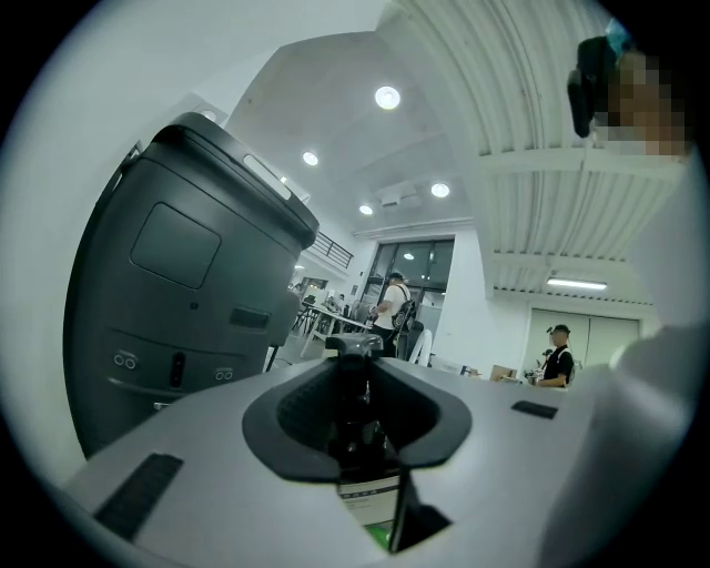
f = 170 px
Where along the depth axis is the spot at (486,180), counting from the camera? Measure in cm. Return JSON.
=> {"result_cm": 126}
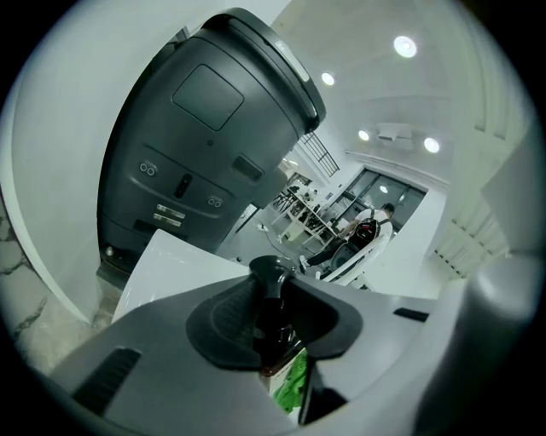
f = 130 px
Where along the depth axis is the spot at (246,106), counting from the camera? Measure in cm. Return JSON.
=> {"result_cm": 28}
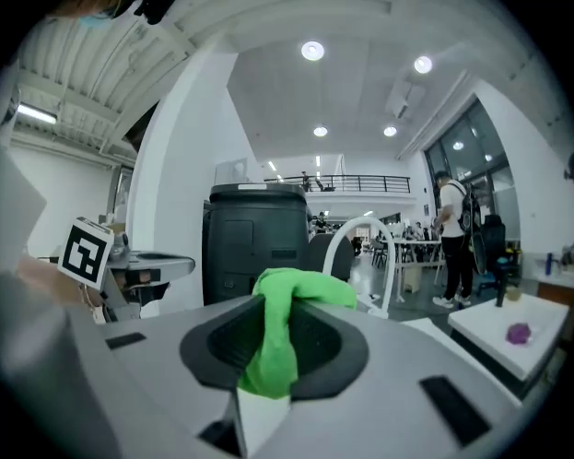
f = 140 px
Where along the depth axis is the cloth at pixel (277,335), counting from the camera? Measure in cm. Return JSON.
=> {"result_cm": 9}
